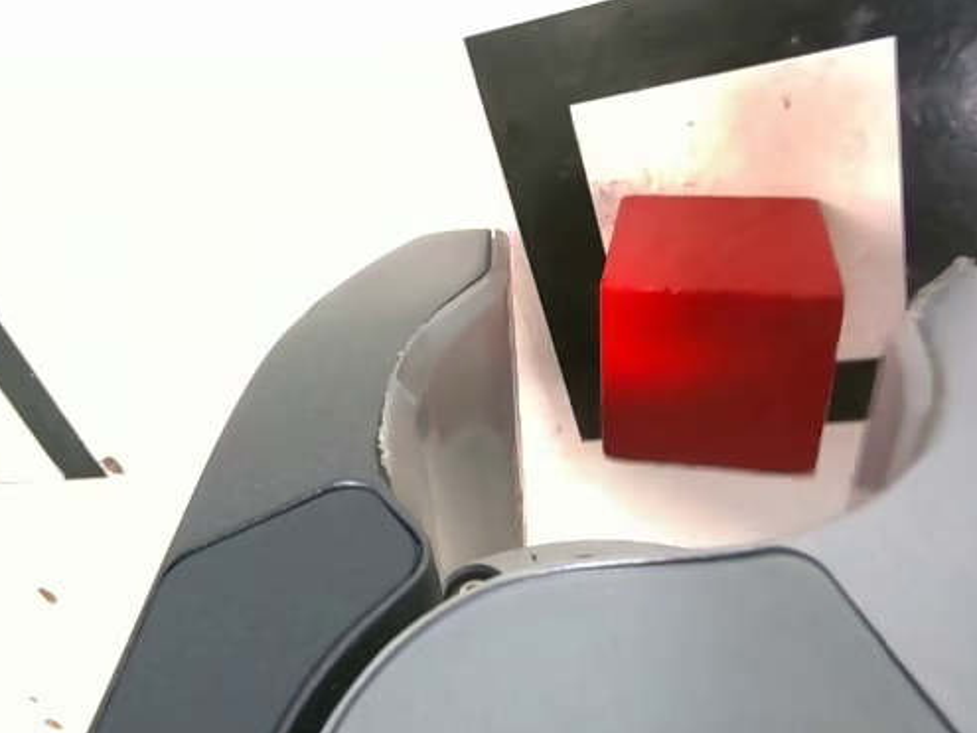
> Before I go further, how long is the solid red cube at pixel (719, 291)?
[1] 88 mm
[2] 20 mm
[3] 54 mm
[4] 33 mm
3
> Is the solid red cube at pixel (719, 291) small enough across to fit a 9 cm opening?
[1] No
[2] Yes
2
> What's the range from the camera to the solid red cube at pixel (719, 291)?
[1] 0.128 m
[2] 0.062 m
1
